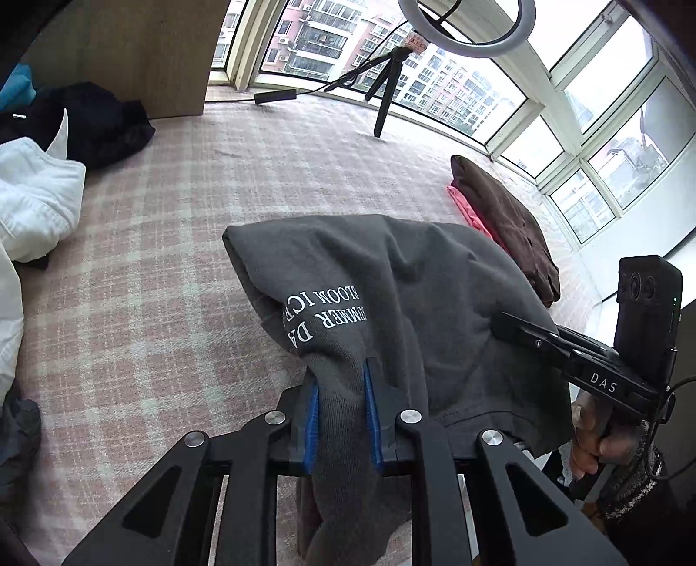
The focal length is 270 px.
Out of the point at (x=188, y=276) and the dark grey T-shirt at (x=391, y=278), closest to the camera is the dark grey T-shirt at (x=391, y=278).
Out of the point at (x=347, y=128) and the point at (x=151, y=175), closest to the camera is the point at (x=151, y=175).
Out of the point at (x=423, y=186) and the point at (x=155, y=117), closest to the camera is the point at (x=155, y=117).
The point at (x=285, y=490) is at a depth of 12.6 centimeters.
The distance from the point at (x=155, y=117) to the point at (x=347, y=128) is 31.7 centimeters.
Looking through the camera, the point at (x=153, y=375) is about 13.2 centimeters away.
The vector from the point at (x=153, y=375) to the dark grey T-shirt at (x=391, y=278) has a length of 15.6 centimeters.
